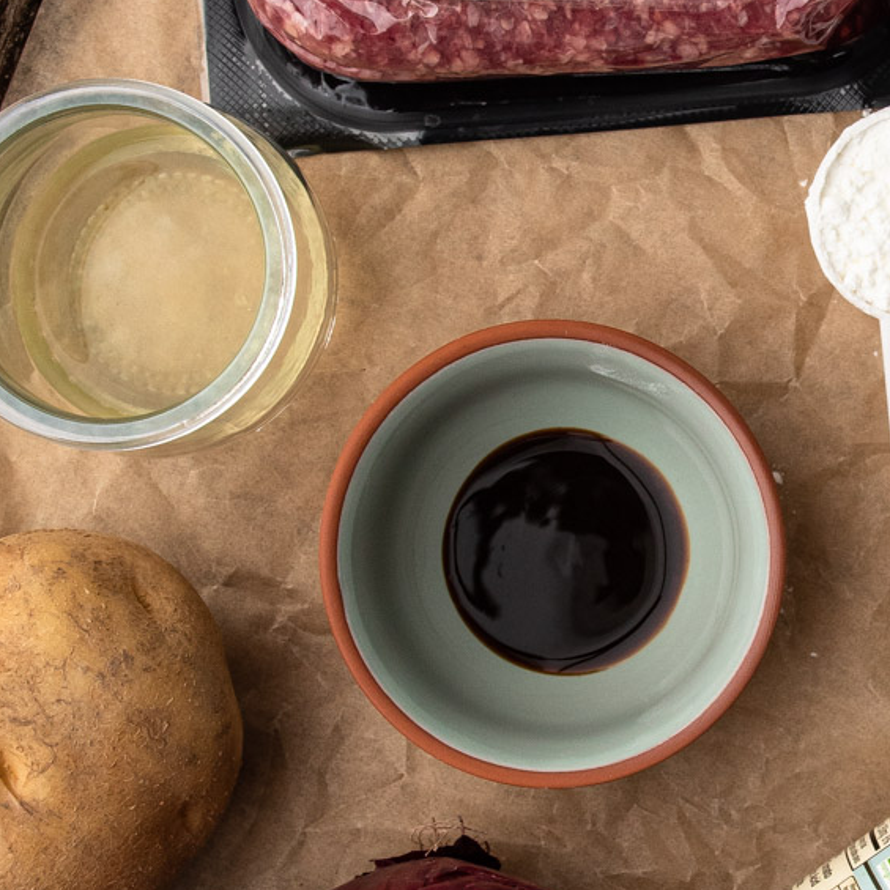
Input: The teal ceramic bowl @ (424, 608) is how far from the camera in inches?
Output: Roughly 17.1 inches from the viewpoint.
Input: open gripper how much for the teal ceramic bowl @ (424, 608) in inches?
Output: I'd put it at 3.6 inches.
